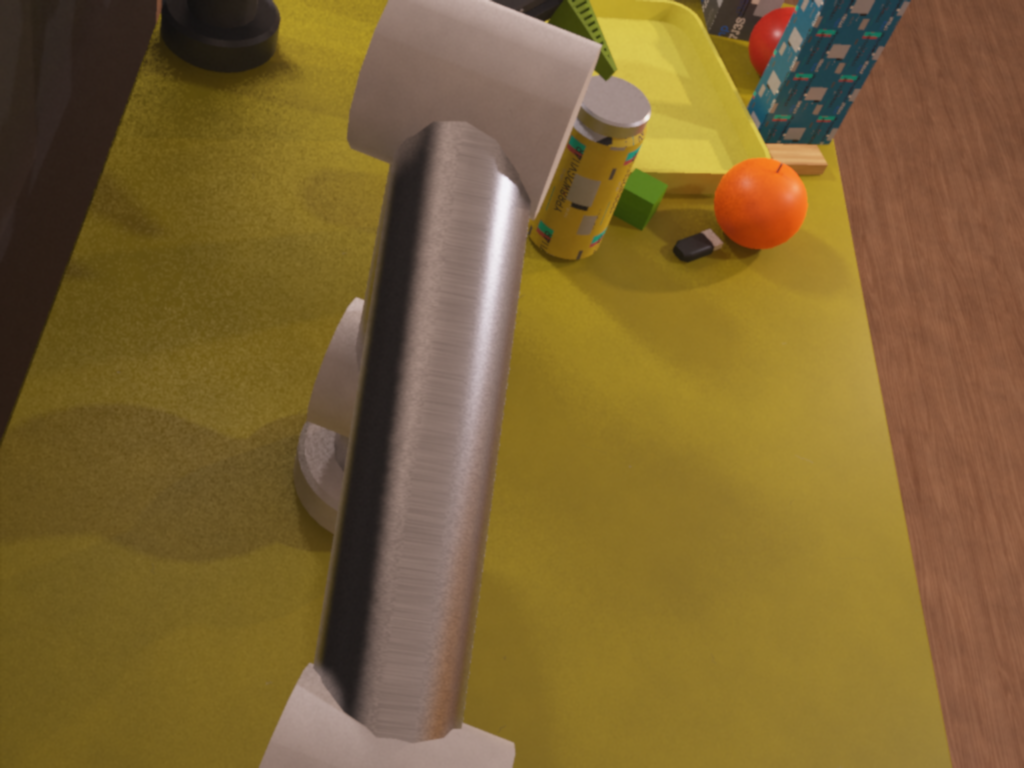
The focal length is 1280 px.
- How far away from the viewer does the cube located at 639,199 sit? (Unit: cm) A rough figure will do. Use a full sentence.
- Relative to the camera, the cube located at 639,199 sits at a depth of 113 centimeters.
- Given the block located at 799,158 and the jar located at 592,169, return the one closer to the camera. Use a full sentence.
- Of the block located at 799,158 and the jar located at 592,169, the lower depth value goes to the jar.
- What's the range from the camera to the surface at 869,89? (Unit: cm) A rough figure will do. Use a full sentence.
- The surface at 869,89 sits 272 centimeters from the camera.
- Tell me the distance from the camera to the surface at 535,226. (Unit: cm) A rough figure will do. Use a full sentence.
- The depth of the surface at 535,226 is 109 centimeters.
